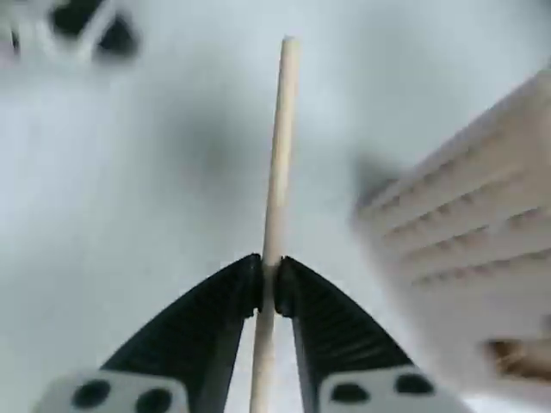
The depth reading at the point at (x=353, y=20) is 0.294 meters.
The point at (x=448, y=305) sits 0.210 meters from the camera.
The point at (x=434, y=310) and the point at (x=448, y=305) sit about 0.015 meters from each other.
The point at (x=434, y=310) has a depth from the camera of 0.223 meters.
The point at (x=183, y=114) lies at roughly 0.254 meters from the camera.
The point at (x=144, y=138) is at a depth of 0.246 meters.
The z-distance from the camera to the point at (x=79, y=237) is 0.225 meters.
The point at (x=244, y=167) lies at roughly 0.255 meters from the camera.
